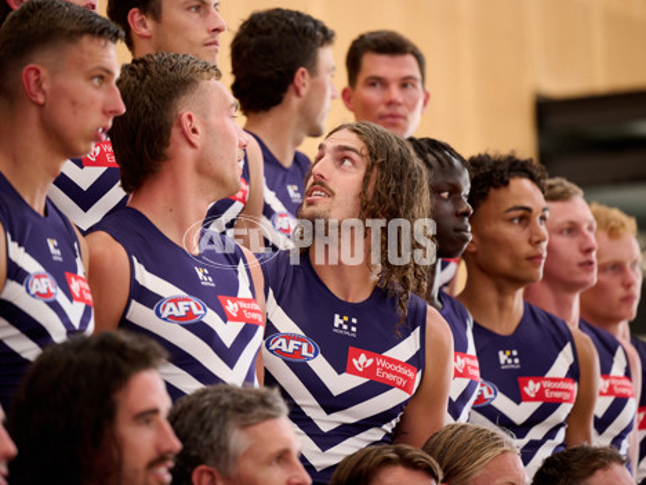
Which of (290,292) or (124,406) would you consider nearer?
(124,406)

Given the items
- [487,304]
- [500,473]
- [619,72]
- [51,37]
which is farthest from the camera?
[619,72]

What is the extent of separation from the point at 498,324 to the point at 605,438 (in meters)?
0.78

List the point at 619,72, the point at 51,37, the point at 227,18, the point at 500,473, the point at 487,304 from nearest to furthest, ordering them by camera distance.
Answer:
the point at 51,37 < the point at 500,473 < the point at 487,304 < the point at 227,18 < the point at 619,72

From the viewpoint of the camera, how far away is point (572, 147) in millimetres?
17666

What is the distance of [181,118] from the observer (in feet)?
18.8

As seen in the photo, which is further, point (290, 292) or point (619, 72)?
point (619, 72)

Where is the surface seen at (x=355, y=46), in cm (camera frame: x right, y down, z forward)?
(14, -84, 963)

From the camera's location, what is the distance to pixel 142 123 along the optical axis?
5701 mm

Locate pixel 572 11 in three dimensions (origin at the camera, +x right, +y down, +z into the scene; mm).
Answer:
(1899, -1757, 17150)

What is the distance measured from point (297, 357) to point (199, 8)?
1.68 m

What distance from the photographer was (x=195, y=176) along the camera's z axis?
574 centimetres

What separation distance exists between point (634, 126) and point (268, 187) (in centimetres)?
912

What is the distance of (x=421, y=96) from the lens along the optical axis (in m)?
9.45

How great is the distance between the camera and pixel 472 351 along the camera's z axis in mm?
7260

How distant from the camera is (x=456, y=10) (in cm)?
1506

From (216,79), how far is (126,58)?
312 centimetres

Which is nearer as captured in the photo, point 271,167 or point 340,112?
point 271,167

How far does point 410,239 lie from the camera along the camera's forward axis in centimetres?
651

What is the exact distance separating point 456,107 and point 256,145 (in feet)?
25.2

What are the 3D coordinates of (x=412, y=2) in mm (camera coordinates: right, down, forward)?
(561, -1514, 14182)

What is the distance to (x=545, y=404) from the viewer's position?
7.69 metres

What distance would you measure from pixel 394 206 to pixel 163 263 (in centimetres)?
117
